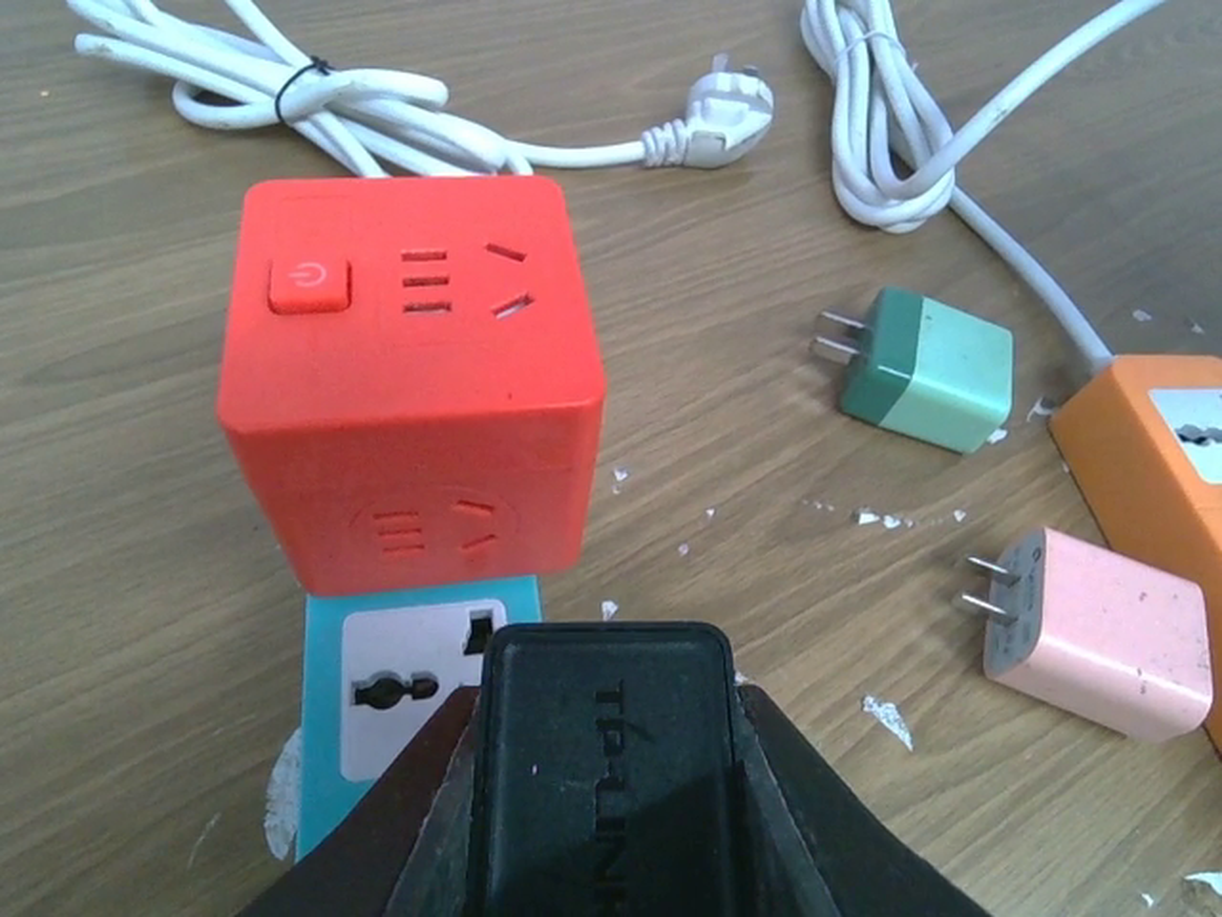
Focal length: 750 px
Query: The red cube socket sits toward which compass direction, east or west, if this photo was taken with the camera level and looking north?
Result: west
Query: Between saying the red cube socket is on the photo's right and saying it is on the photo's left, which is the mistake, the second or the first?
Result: the first
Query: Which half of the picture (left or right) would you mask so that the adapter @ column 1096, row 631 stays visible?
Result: left
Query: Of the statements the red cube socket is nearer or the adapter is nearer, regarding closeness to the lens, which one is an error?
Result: the adapter is nearer
